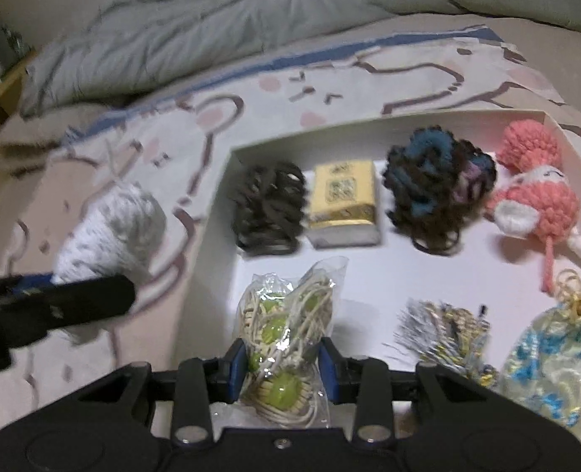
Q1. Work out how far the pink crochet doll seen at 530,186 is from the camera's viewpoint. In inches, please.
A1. 6.8 in.

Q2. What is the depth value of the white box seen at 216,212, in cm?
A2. 26.3 cm.

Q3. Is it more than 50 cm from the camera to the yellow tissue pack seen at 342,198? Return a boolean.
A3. False

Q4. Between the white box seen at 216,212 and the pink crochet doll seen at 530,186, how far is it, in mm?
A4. 253 mm.

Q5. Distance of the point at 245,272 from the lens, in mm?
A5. 266 mm.

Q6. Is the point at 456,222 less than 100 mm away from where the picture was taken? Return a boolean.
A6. False

